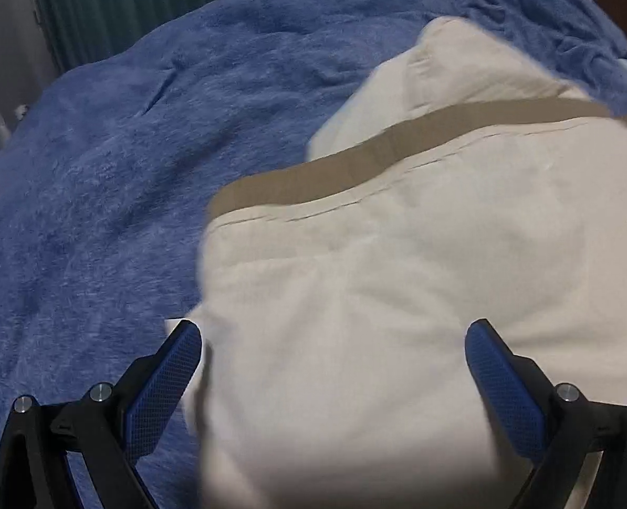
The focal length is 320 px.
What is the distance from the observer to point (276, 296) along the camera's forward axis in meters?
0.121

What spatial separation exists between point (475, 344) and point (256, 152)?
0.792 ft

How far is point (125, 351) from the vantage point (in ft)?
0.545

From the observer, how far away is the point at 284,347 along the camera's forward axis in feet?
0.371

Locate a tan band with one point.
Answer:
(389, 151)

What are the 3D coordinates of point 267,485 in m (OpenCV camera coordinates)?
(-0.018, 0.085, 0.096)

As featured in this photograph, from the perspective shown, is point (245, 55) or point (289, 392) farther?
point (245, 55)

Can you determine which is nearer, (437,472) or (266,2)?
(437,472)

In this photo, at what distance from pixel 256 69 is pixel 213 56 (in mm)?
166

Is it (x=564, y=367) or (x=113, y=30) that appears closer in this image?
(x=564, y=367)

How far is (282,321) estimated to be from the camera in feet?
0.384

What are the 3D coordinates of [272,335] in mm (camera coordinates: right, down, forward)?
(-15, 29, 115)

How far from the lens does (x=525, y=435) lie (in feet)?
0.197

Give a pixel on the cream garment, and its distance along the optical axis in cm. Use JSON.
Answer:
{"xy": [468, 272], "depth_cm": 11.3}

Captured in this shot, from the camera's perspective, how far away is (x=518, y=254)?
10.8 cm

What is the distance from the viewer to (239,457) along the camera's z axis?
0.101 m

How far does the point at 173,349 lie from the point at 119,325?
0.116 meters

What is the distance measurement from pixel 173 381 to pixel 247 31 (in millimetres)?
571

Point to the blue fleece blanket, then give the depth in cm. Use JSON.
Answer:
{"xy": [90, 187], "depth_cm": 24.0}

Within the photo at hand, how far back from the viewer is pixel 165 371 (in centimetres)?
8.5
